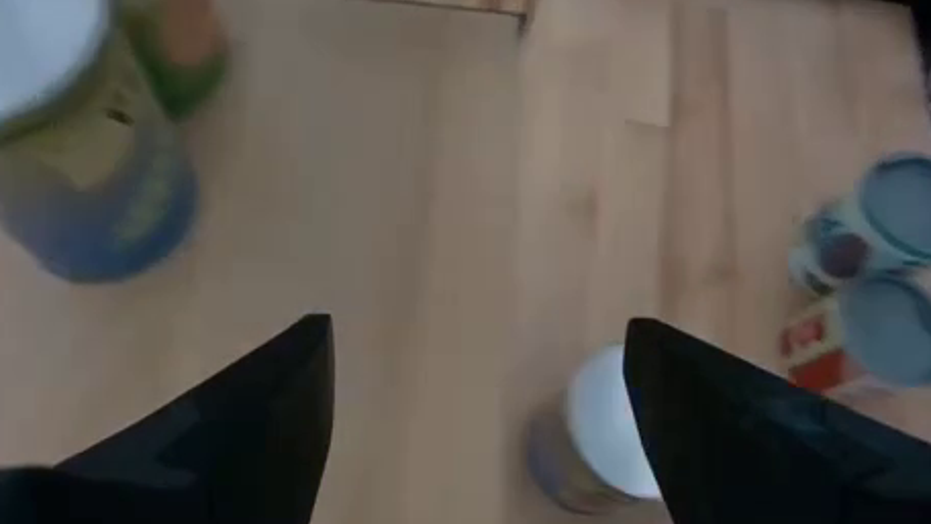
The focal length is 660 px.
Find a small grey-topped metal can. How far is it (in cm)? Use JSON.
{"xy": [907, 223], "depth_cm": 34.9}
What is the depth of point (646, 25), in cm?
50.3
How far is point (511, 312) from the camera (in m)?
0.24
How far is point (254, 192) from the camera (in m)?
0.26
